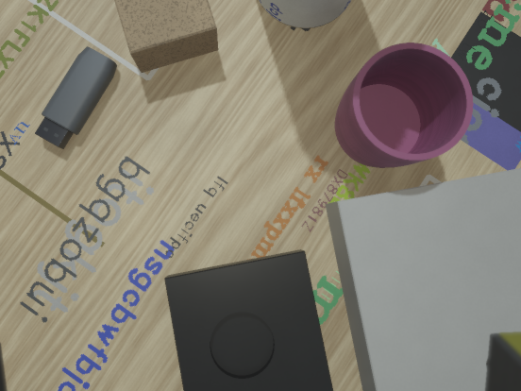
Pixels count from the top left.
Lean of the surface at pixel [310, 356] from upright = 90 degrees
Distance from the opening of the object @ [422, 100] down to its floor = 4 centimeters
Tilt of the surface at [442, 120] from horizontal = 88 degrees
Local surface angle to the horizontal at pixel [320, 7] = 90 degrees
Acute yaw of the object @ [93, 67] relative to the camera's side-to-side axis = 61 degrees
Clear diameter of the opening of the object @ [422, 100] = 4 centimeters
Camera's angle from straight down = 5 degrees
